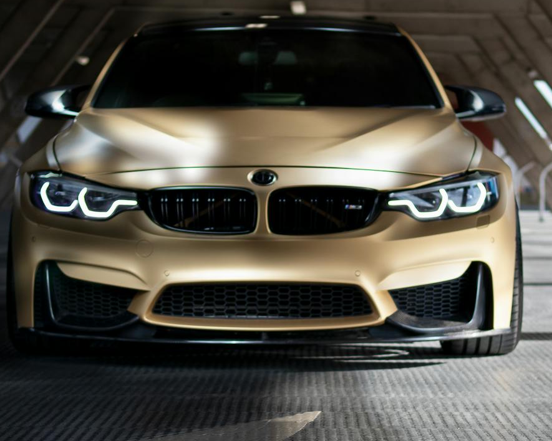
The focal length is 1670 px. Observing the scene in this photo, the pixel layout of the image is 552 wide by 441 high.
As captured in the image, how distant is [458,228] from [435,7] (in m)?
31.7

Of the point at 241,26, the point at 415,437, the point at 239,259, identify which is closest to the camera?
the point at 415,437

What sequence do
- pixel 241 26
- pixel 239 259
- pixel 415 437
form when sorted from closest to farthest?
1. pixel 415 437
2. pixel 239 259
3. pixel 241 26

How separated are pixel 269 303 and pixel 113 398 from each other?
82cm

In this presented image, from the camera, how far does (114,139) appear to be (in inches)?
280

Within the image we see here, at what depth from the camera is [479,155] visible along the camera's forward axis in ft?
23.9

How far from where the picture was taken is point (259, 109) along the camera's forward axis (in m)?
7.48

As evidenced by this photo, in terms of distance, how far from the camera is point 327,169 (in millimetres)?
6910

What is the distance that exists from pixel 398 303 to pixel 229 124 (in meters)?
1.10

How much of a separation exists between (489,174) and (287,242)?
1.01m

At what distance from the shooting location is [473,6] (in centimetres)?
3800

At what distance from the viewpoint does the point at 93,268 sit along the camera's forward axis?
6815 millimetres

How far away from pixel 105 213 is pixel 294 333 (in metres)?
0.92

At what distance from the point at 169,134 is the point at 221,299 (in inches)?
31.6

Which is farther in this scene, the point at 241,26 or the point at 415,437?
the point at 241,26

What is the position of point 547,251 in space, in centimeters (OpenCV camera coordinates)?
(335, 39, 2082)

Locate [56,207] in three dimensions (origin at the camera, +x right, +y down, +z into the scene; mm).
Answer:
(-917, -54, 6968)

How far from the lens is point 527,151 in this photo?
55374 mm

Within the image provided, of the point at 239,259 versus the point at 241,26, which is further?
the point at 241,26

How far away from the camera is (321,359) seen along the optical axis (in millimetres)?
7763

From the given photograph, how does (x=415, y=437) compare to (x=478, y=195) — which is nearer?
(x=415, y=437)

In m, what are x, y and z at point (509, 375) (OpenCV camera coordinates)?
(1.00, 0.66, 7.18)

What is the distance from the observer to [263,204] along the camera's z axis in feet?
22.4
